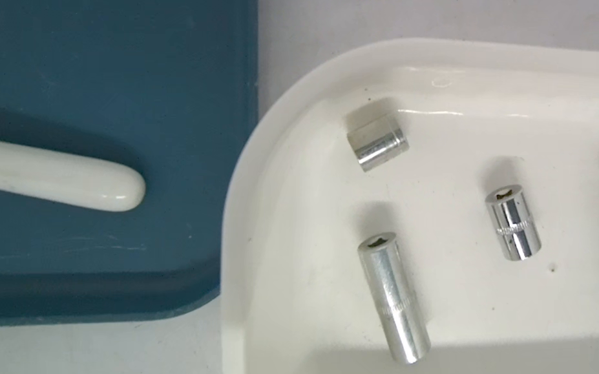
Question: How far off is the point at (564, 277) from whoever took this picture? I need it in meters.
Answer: 0.171m.

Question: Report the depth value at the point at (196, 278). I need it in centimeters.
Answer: 17.8cm.

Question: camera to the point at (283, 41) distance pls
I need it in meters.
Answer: 0.165m.

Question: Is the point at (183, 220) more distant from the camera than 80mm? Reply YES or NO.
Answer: YES.

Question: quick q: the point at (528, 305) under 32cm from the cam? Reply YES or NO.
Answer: YES.

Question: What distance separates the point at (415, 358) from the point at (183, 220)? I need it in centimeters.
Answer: 10.1cm.

